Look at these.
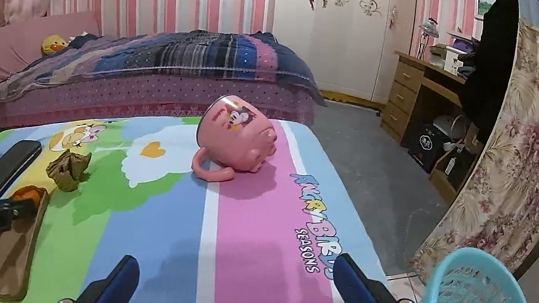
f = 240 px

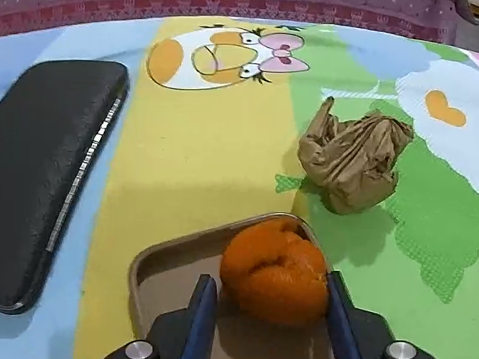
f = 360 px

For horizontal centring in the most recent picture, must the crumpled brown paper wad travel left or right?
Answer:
Left.
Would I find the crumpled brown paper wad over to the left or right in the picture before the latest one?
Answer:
Left.
